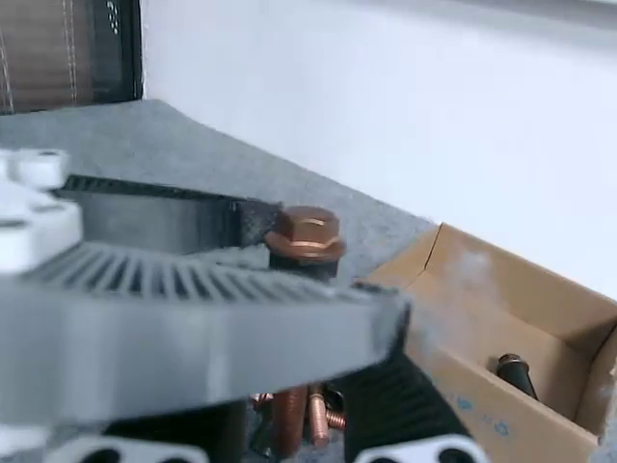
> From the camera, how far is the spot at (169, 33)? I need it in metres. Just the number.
0.664
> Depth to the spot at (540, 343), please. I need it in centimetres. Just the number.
34.0
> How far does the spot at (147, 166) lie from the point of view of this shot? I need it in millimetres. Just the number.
512
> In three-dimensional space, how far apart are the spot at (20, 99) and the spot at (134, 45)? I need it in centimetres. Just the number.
18.9
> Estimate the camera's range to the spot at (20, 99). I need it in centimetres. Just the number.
65.6
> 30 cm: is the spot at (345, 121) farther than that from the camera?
yep
